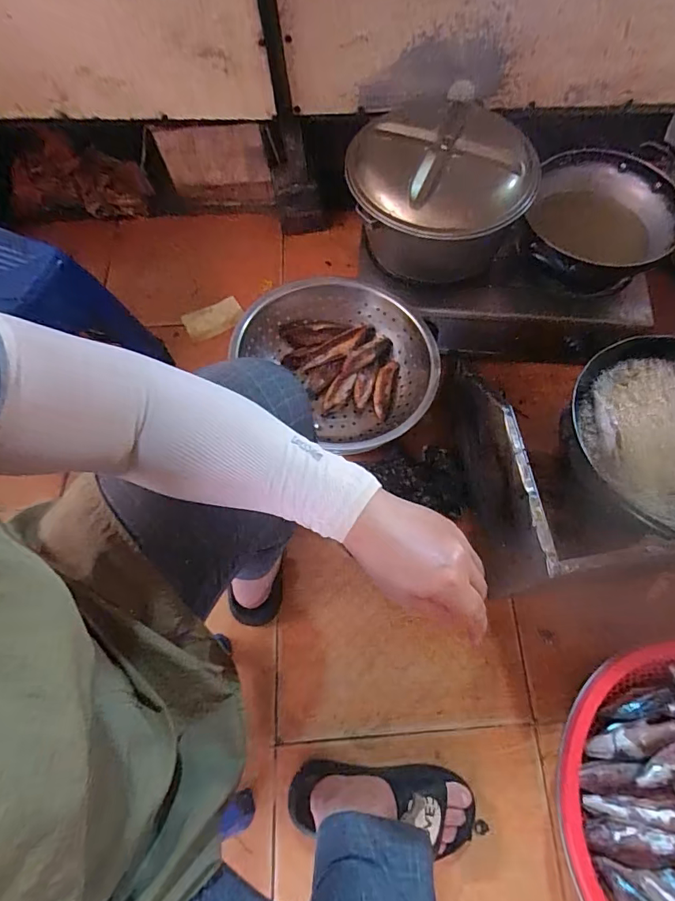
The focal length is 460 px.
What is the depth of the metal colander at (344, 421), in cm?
81.2
